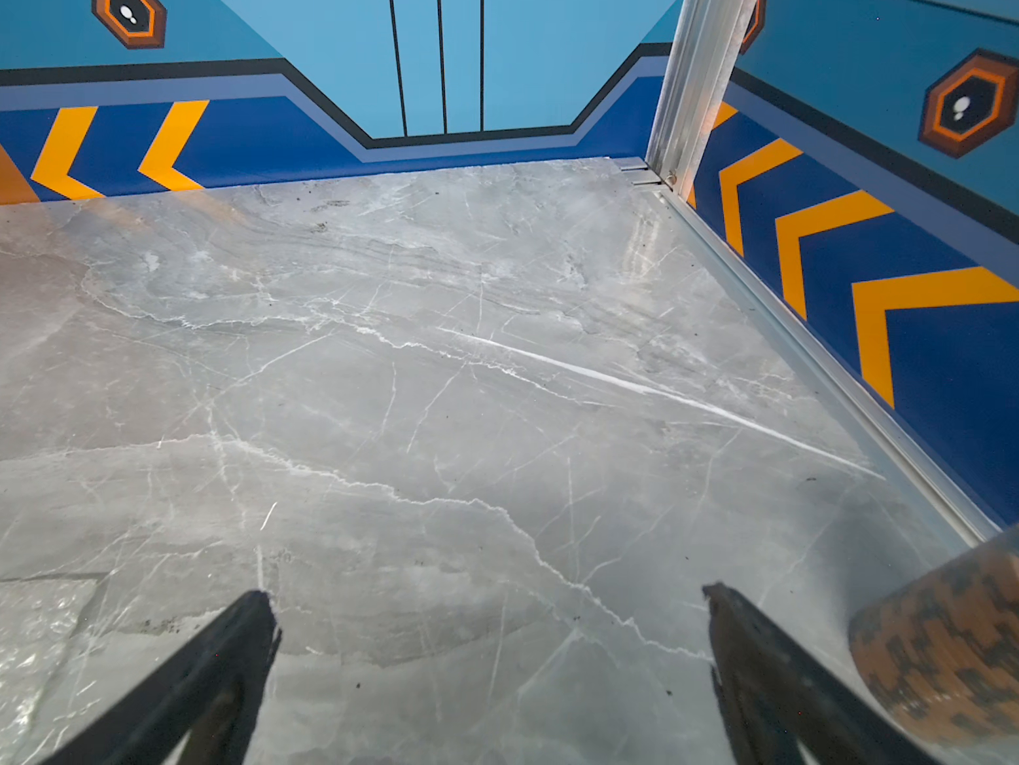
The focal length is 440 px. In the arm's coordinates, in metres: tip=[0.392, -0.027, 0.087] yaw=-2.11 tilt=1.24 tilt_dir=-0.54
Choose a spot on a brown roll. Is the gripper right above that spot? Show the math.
Brown roll: pixel (995, 632)
Spot straight below the gripper: (489, 693)
Error right in the image ≈ 0.130 m
Error up in the image ≈ 0.004 m
Image right, in the arm's axes = (cos(yaw), sin(yaw)) = (cos(-2.11), sin(-2.11)) = (-0.513, -0.858)
Image up, in the arm's axes = (-sin(yaw), cos(yaw)) = (0.858, -0.513)
Move = error right × image right + error up × image up = 0.130 × (-0.513, -0.858) + 0.004 × (0.858, -0.513) = (-0.063, -0.114) m
Goal = tip + move = (0.392, -0.027) + (-0.063, -0.114) = (0.329, -0.141) m
Distance to move = √((-0.063)² + (-0.114)²) = 0.130 m
Lined up (within 0.02 m)? 0.130 ≥ 0.02, so no
